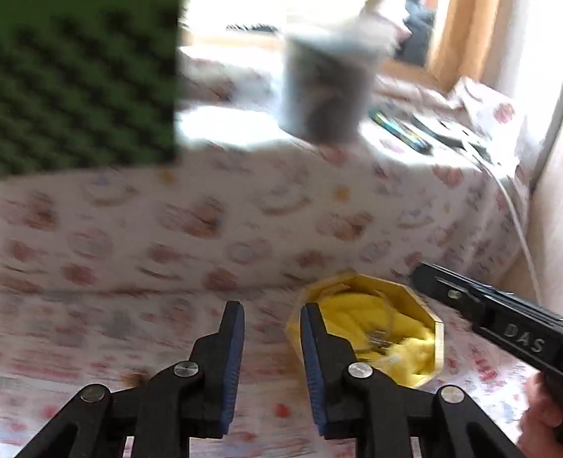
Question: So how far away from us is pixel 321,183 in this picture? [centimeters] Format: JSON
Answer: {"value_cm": 23.3}

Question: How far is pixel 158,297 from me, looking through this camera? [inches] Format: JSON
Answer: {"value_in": 10.2}

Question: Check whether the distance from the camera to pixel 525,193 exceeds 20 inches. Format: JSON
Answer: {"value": false}

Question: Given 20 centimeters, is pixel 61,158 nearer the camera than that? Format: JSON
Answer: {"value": true}

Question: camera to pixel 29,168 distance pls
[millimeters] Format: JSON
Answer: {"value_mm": 142}

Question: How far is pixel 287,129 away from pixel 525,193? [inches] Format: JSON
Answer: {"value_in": 11.8}

